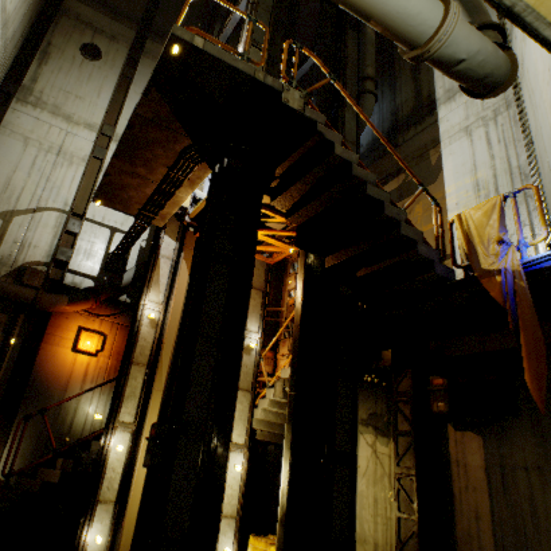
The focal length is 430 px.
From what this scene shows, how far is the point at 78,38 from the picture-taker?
49.6ft

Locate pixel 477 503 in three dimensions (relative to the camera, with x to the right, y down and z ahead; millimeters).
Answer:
(3595, 4090, 8664)

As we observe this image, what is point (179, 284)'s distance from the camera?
11806 millimetres

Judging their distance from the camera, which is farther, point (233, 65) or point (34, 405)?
point (34, 405)

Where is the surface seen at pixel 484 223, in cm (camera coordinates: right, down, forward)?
(356, -94, 788)

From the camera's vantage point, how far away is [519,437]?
8387mm

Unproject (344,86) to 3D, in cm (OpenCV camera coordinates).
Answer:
(186, -528, 1186)

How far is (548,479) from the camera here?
25.7 feet

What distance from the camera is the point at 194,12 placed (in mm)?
18885

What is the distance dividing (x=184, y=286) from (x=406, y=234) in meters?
6.48

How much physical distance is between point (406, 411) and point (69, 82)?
15.0 metres

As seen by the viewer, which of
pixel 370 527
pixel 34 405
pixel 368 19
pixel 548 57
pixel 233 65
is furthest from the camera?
pixel 34 405

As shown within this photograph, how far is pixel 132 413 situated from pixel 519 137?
35.8ft

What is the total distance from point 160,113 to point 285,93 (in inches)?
94.1

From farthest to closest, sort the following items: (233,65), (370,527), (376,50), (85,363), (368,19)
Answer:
(376,50), (85,363), (370,527), (233,65), (368,19)

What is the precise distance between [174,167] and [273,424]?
25.1 feet

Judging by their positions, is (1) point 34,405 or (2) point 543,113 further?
(1) point 34,405

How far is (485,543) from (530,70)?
8.81 meters

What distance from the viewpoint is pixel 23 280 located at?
1174 centimetres

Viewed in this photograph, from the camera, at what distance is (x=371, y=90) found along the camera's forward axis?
1193cm

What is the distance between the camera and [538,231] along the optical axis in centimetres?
913

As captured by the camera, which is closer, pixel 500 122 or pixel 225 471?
pixel 225 471

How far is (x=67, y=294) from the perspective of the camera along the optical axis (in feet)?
39.2
